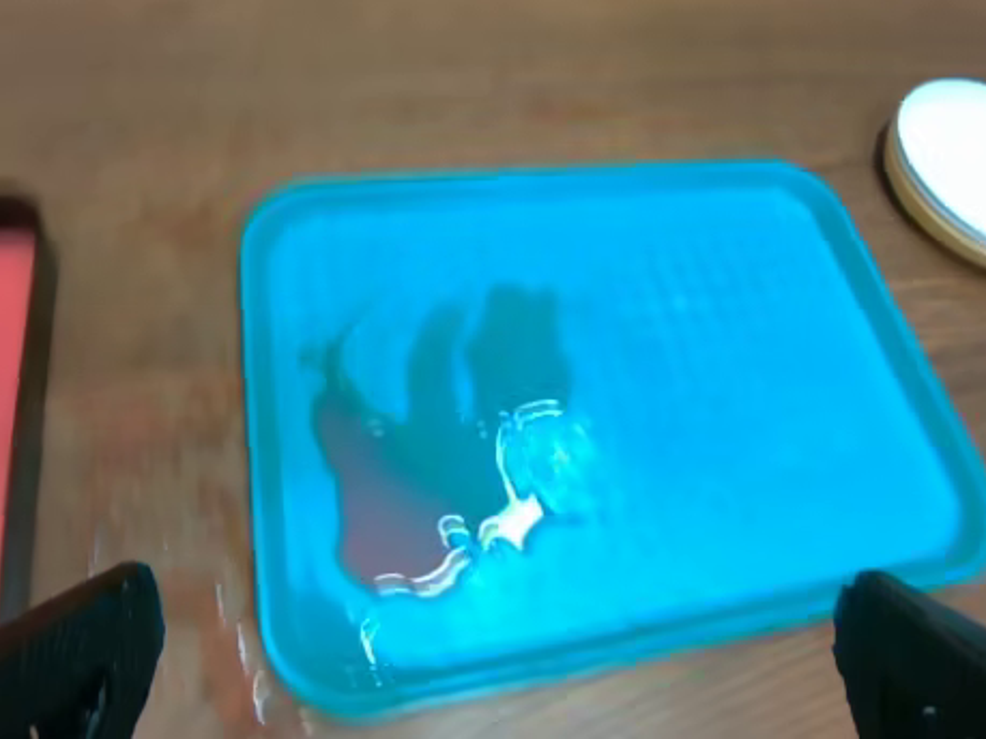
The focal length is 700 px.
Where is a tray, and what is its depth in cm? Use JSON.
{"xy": [606, 428], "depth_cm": 40.1}
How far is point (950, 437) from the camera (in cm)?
42.5
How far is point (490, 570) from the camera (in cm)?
35.3
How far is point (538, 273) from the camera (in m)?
0.45
